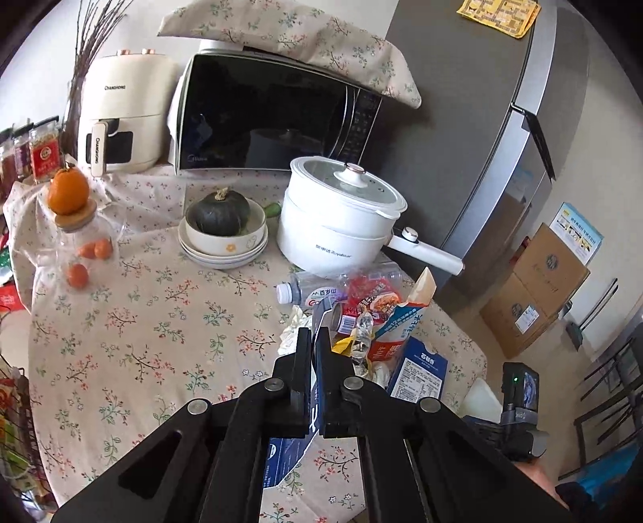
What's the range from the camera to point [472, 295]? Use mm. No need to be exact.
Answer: 1032
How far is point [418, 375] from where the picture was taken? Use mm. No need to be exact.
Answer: 335
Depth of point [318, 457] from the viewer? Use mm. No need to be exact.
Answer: 234
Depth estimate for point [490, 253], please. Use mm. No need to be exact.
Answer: 710
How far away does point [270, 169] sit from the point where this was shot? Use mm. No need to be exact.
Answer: 525
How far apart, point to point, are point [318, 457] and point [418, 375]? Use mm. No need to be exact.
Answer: 196
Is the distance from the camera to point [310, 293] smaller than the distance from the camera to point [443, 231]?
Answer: yes
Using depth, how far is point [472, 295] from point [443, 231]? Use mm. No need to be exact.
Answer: 635
